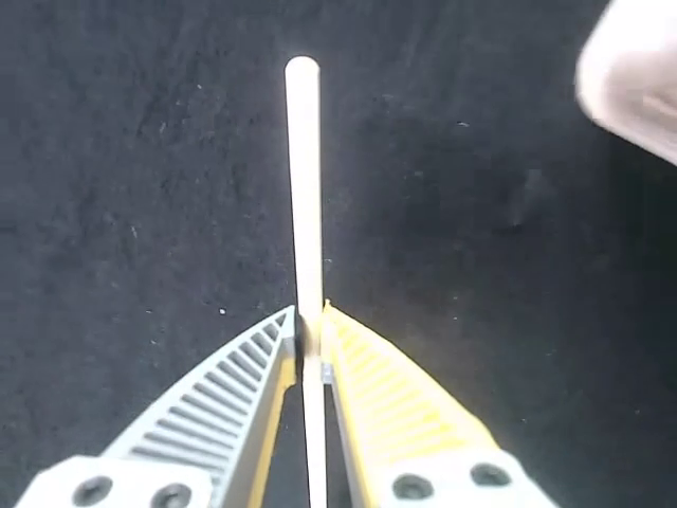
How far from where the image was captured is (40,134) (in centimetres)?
16.5

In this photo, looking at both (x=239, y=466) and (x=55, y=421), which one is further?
(x=55, y=421)

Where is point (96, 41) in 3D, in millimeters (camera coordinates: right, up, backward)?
(-74, 67, -156)

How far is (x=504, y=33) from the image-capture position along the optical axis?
0.15m

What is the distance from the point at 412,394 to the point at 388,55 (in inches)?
4.28

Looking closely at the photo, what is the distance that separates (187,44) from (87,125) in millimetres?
44

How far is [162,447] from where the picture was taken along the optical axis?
82 millimetres

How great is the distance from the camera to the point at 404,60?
0.15 metres

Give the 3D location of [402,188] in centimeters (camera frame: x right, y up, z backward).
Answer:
(2.6, 2.1, -16.7)

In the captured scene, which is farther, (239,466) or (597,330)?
(597,330)

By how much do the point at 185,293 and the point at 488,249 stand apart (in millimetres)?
112

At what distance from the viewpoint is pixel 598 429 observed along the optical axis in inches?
7.42

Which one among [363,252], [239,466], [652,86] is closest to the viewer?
[239,466]

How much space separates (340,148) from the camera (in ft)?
0.54

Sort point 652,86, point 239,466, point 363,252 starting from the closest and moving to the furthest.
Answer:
point 239,466, point 652,86, point 363,252

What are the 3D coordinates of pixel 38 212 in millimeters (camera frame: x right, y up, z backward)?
(-103, 13, -172)

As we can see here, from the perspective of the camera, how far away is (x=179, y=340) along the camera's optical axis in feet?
0.60

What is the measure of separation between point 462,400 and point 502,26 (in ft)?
0.44

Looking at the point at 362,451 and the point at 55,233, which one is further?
the point at 55,233

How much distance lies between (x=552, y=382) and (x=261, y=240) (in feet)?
0.40

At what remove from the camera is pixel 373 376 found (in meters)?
0.10

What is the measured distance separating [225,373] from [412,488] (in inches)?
1.85

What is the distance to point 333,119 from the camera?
161mm
